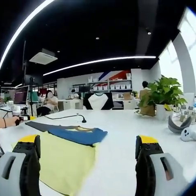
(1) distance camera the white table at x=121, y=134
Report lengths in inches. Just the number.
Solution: 16.7
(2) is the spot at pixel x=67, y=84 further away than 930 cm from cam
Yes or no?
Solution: No.
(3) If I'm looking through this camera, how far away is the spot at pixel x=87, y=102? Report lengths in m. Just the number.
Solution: 1.367
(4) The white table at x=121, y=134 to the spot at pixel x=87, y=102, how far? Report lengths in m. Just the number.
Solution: 0.997
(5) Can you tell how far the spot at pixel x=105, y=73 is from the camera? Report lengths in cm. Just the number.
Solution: 545.5
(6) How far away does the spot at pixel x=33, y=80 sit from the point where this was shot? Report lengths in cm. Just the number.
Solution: 170.9
